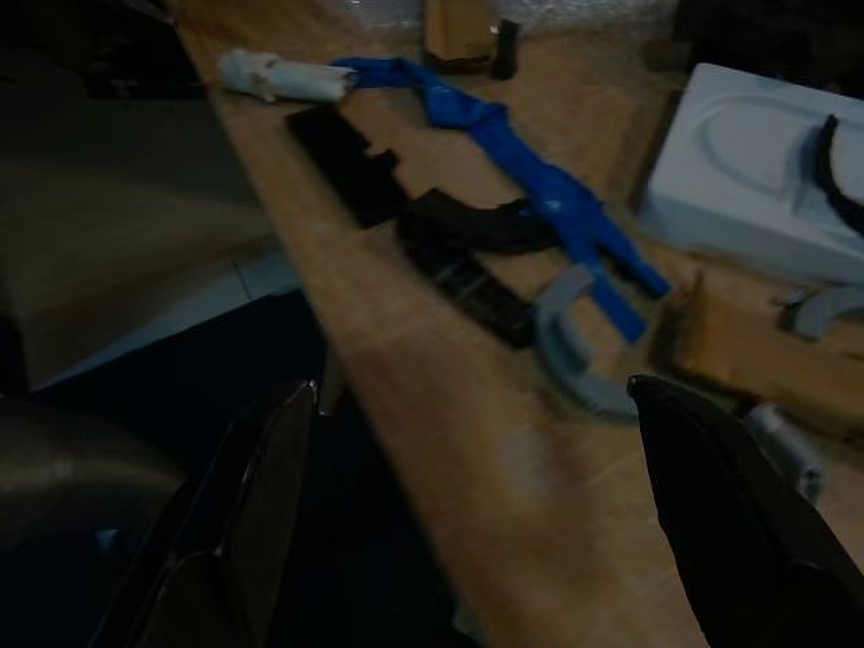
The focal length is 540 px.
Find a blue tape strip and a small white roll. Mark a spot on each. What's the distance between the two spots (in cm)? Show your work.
Blue tape strip: at (559, 196), depth ~ 27.0 cm
Small white roll: at (262, 74), depth ~ 30.1 cm
Gap across the image ~ 17.8 cm
Depth gap = 30.1 - 27.0 = 3.1 cm
Distance = sqrt(gap across the image**2 + depth gap**2) = sqrt(17.8**2 + 3.1**2) = 18.1 cm
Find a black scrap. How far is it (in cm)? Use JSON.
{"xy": [361, 178], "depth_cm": 27.7}
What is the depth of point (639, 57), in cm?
36.1
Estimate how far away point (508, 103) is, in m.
0.33
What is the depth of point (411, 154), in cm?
29.6
